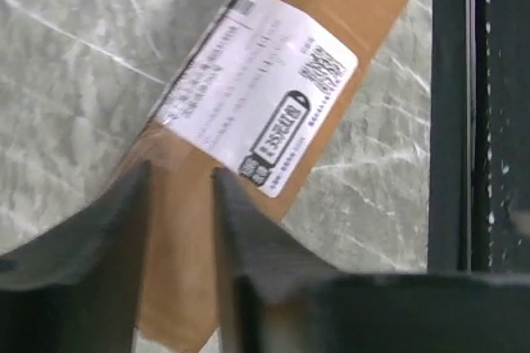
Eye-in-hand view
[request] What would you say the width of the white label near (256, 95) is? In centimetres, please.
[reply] Roughly 6.2 cm.
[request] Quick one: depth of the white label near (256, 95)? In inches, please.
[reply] Roughly 8.4 in.
